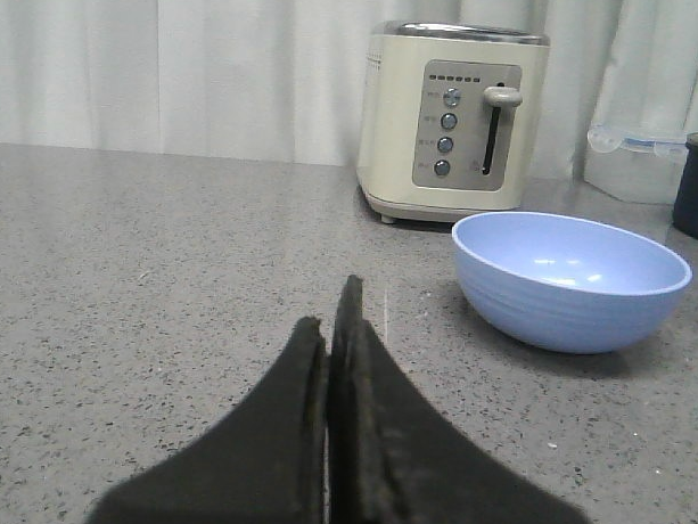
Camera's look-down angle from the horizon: 22 deg
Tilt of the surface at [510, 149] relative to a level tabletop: 89 deg
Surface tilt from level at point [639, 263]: 64 deg
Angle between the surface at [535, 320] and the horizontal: 73 deg
